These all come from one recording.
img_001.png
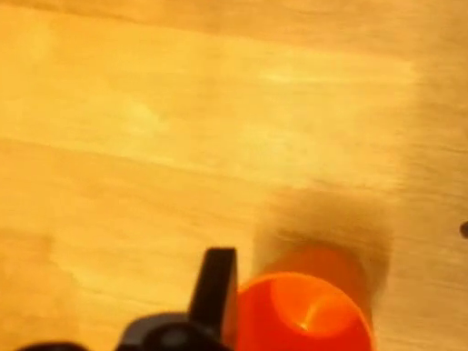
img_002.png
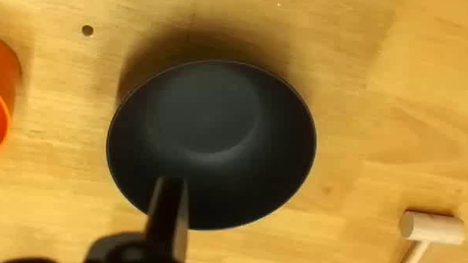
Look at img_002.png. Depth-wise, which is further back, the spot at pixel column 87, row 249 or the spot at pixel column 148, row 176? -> spot at pixel column 87, row 249
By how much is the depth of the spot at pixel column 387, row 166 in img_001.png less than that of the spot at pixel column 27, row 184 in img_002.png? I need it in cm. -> 19.4
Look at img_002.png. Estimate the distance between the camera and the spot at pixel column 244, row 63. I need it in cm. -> 43.1
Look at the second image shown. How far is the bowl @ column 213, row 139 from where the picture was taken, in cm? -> 52.1
